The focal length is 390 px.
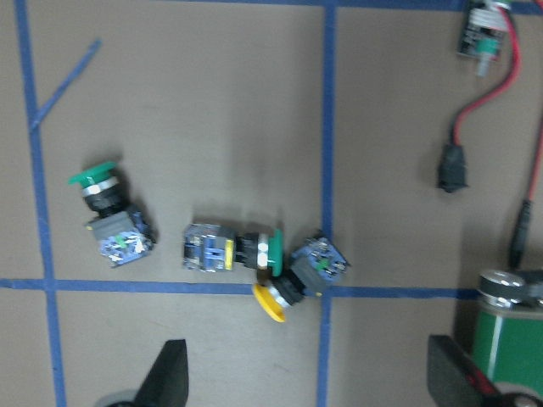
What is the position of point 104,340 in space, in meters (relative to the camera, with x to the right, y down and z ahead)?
(-0.152, 0.122, 0.353)

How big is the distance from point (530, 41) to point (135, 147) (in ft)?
1.09

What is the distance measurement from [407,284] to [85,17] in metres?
0.35

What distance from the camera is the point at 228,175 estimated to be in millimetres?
331

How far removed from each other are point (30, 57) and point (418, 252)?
0.36 m

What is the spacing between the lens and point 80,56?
0.31m

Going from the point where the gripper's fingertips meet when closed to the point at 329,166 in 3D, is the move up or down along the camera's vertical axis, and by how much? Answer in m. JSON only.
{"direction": "up", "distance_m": 0.090}

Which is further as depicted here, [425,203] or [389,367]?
[389,367]

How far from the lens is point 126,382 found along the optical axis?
14.21 inches

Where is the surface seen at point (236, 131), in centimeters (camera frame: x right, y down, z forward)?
(-3.1, -6.0, 32.4)

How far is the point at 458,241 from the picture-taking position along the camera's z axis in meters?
0.34

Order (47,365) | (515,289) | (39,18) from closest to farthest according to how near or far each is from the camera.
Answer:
(515,289), (39,18), (47,365)

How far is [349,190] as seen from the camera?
33.5cm

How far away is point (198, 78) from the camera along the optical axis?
0.32m

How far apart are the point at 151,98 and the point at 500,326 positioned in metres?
0.32

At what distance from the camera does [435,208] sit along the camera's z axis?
340 mm

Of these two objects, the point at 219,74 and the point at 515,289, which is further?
the point at 219,74

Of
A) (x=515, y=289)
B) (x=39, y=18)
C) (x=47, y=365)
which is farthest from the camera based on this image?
(x=47, y=365)

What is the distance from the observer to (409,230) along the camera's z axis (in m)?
0.34

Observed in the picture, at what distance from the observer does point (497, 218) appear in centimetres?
34.2

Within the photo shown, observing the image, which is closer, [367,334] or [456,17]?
[456,17]

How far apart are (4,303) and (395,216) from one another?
0.35 metres

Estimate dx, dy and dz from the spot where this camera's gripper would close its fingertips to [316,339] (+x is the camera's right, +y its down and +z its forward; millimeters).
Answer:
(26, 66, 199)

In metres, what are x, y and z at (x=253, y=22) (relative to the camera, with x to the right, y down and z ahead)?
(-0.016, -0.144, 0.309)

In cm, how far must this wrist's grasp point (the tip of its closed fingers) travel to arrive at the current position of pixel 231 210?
19.1

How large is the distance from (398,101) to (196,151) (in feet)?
0.56

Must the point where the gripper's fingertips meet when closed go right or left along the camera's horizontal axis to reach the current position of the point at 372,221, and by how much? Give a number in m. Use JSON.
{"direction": "right", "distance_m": 0.073}
